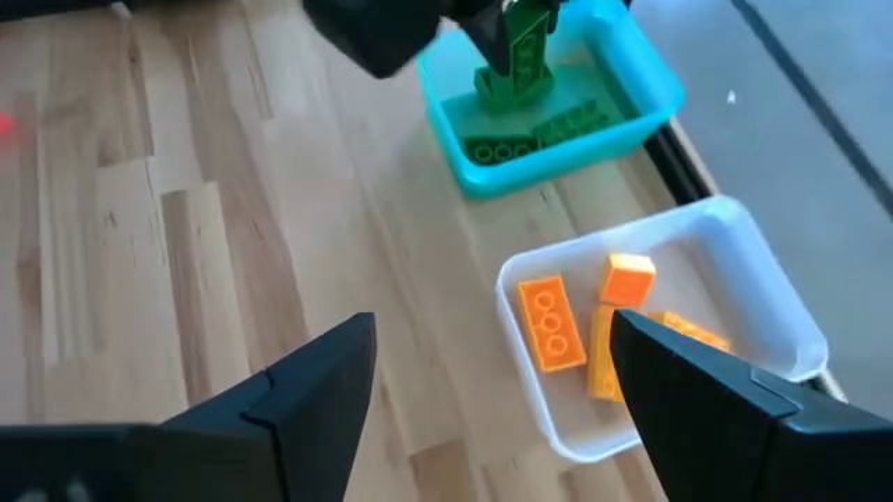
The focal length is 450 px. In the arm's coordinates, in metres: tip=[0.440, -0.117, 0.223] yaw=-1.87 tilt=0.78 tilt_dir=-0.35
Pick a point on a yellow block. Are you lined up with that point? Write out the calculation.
Yellow block: pixel (628, 276)
Spot straight below the gripper: (455, 410)
Gap right in the image ≈ 0.124 m
Gap up in the image ≈ 0.090 m
Image right, in the arm's axes = (cos(yaw), sin(yaw)) = (cos(-1.87), sin(-1.87)) = (-0.295, -0.956)
Image up, in the arm's axes = (-sin(yaw), cos(yaw)) = (0.956, -0.295)
Move = gap right * image right + gap up * image up = 0.124 * (-0.295, -0.956) + 0.090 * (0.956, -0.295) = (0.049, -0.145) m
New position = tip + move = (0.440, -0.117) + (0.049, -0.145) = (0.489, -0.262) m
Length of the move = sqrt(0.049^2 + (-0.145)^2) = 0.153 m
Lined up (within 0.02 m)? 0.153 >= 0.02, so no
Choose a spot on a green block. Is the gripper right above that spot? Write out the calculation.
Green block: pixel (491, 151)
Spot straight below the gripper: (455, 410)
Gap right in the image ≈ 0.030 m
Gap up in the image ≈ 0.205 m
Image right, in the arm's axes = (cos(yaw), sin(yaw)) = (cos(-1.87), sin(-1.87)) = (-0.295, -0.956)
Image up, in the arm's axes = (-sin(yaw), cos(yaw)) = (0.956, -0.295)
Move = gap right * image right + gap up * image up = 0.030 * (-0.295, -0.956) + 0.205 * (0.956, -0.295) = (0.187, -0.089) m
New position = tip + move = (0.440, -0.117) + (0.187, -0.089) = (0.627, -0.206) m
Length of the move = sqrt(0.187^2 + (-0.089)^2) = 0.207 m
Lined up (within 0.02 m)? 0.207 >= 0.02, so no
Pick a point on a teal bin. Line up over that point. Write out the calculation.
Teal bin: pixel (606, 63)
Spot straight below the gripper: (455, 410)
Gap right in the image ≈ 0.141 m
Gap up in the image ≈ 0.306 m
Image right, in the arm's axes = (cos(yaw), sin(yaw)) = (cos(-1.87), sin(-1.87)) = (-0.295, -0.956)
Image up, in the arm's axes = (-sin(yaw), cos(yaw)) = (0.956, -0.295)
Move = gap right * image right + gap up * image up = 0.141 * (-0.295, -0.956) + 0.306 * (0.956, -0.295) = (0.251, -0.225) m
New position = tip + move = (0.440, -0.117) + (0.251, -0.225) = (0.691, -0.342) m
Length of the move = sqrt(0.251^2 + (-0.225)^2) = 0.337 m
Lined up to begin with (within 0.02 m)? 0.337 >= 0.02, so no
